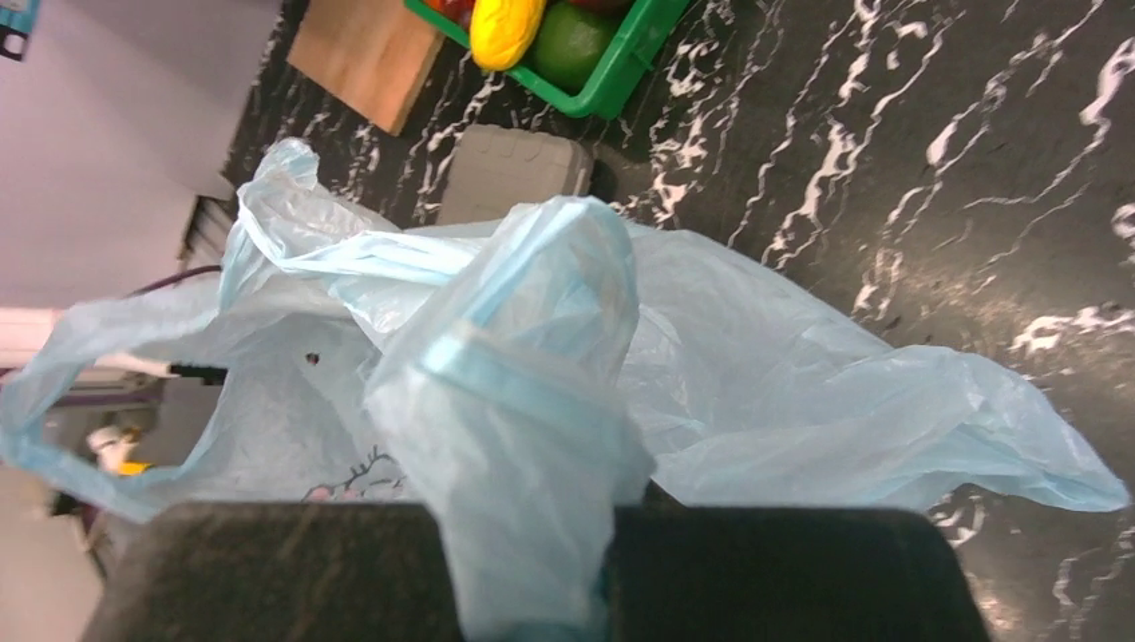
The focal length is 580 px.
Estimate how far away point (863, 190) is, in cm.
37.3
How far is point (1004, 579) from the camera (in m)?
0.325
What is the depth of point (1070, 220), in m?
0.318
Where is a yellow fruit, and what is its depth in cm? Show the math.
Pixel: (514, 32)
Endpoints: (470, 35), (534, 35)
Apparent size = 534 − 470 = 64 px
True size ≈ 4.7 cm
Depth = focal length × true size / apparent size = 580 × 4.7 / 64 = 42.6 cm
